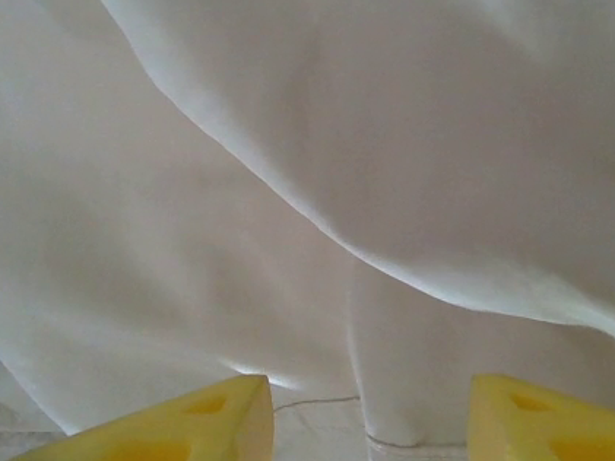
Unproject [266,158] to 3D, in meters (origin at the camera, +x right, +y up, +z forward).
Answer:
(-0.010, 0.019, 0.150)

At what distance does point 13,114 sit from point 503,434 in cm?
18.0

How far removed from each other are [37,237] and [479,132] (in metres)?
0.165

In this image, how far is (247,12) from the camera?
13.3 cm

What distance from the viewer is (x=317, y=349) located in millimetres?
178

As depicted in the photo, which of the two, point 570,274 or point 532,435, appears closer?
point 532,435

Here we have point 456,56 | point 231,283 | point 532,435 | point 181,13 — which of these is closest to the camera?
point 532,435

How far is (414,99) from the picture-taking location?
125 millimetres

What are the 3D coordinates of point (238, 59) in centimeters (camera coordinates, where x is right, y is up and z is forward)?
(-1.7, 4.2, 14.0)

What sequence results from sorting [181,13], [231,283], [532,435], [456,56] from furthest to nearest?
1. [231,283]
2. [181,13]
3. [456,56]
4. [532,435]

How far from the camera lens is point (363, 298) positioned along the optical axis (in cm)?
16.2

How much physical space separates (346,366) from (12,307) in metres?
0.136

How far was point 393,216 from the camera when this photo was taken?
142mm

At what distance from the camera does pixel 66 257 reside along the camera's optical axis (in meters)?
0.211

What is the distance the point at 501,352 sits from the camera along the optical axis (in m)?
0.151

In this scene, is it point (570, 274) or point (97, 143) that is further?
point (97, 143)

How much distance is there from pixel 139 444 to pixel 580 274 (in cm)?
9.5

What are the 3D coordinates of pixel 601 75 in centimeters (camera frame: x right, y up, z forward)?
(5.6, 3.0, 10.4)

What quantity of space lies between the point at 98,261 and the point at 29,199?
34 millimetres

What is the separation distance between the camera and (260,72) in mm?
140

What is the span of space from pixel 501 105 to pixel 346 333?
0.275 feet

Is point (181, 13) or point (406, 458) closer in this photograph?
point (181, 13)

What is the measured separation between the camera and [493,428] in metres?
0.075
